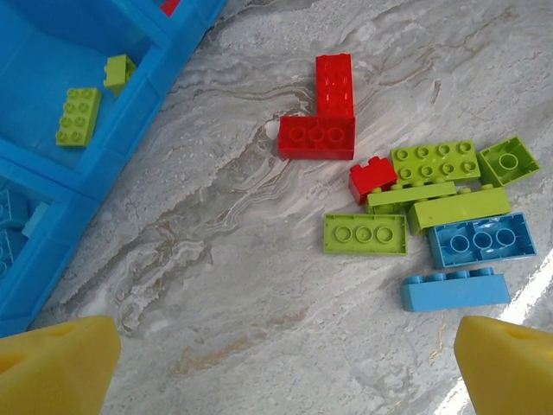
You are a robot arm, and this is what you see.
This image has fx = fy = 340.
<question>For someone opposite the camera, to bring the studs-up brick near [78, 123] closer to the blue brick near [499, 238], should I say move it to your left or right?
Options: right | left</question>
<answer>left</answer>
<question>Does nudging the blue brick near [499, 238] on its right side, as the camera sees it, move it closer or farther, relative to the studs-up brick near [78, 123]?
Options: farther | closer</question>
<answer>closer</answer>
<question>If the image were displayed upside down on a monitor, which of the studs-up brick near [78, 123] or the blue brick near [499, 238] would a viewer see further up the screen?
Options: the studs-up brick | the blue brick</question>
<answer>the blue brick</answer>
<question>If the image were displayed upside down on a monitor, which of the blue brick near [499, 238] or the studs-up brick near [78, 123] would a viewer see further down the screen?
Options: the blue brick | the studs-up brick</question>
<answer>the studs-up brick</answer>
